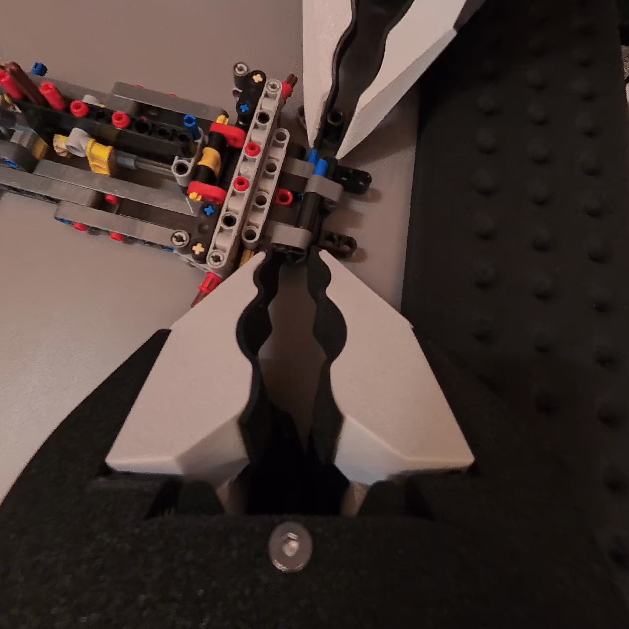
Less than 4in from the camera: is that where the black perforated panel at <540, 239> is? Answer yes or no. no
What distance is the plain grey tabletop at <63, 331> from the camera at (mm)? 142
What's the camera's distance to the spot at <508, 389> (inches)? 5.4
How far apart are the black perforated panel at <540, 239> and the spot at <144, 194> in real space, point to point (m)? 0.168
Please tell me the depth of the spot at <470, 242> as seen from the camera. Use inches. 5.9
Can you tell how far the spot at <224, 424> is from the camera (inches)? 2.8
